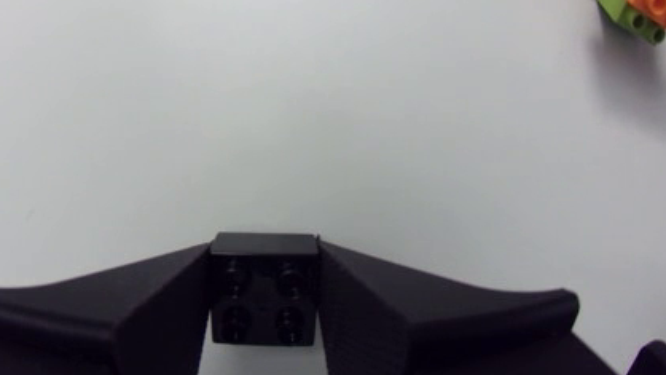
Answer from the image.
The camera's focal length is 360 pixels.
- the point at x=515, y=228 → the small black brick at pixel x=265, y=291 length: 91 mm.
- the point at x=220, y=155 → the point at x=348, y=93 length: 46 mm.
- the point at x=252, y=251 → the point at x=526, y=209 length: 98 mm.
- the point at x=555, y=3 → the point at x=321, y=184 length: 117 mm.
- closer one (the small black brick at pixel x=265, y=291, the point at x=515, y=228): The small black brick at pixel x=265, y=291.
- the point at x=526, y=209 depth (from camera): 121 mm.
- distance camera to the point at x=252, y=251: 100 mm.
